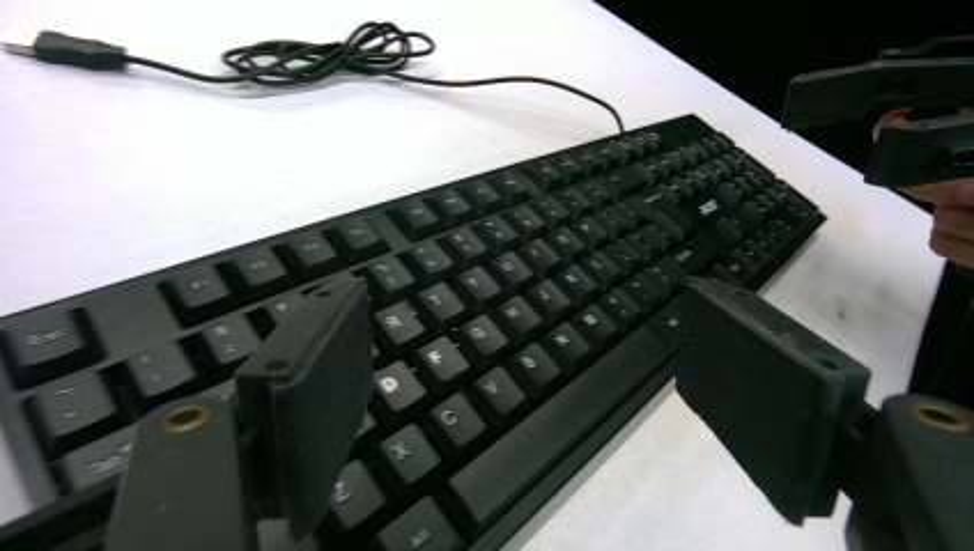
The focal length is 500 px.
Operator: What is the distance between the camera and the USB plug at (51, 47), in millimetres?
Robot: It's about 225 mm away.
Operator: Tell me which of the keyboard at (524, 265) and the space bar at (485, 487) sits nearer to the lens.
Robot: the space bar
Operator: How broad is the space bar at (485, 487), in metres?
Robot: About 0.015 m across.
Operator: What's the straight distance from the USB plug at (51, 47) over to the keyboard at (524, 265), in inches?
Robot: ~9.3 in
